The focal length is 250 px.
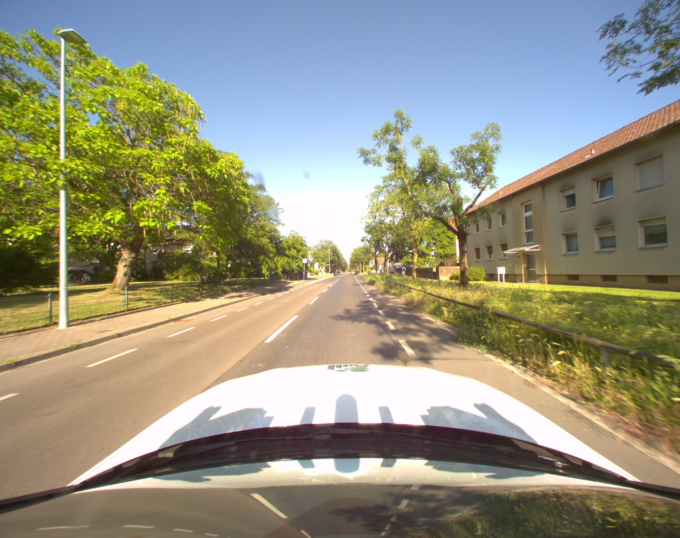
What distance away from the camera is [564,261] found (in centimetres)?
1633

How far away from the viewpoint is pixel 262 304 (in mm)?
11546

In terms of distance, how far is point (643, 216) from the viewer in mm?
12153

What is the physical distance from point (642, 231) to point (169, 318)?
69.1 feet

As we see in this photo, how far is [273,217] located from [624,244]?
34972 mm

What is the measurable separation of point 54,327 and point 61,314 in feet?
1.99

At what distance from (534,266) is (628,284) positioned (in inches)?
241

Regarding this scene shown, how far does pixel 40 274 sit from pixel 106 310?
40.0 ft

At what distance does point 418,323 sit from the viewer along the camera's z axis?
677 centimetres

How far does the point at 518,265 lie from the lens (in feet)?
65.5

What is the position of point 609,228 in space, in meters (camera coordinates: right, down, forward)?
(14.39, -2.11, 13.86)

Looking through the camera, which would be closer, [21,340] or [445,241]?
[21,340]

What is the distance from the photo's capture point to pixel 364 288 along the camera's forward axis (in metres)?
19.8

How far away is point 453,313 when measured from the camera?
695 centimetres

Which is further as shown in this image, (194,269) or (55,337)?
(194,269)

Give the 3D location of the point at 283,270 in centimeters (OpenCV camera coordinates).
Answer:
(-871, 36, 3637)

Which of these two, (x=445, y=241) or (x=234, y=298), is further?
(x=445, y=241)

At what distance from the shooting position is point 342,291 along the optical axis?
1689 centimetres

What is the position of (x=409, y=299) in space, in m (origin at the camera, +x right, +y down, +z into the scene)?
(2.66, 1.30, 10.42)

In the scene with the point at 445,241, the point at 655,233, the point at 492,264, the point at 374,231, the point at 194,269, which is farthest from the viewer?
the point at 445,241

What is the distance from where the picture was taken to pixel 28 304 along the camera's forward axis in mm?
8586

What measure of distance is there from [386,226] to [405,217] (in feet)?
48.4

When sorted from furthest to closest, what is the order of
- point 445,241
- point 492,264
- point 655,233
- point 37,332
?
point 445,241
point 492,264
point 655,233
point 37,332
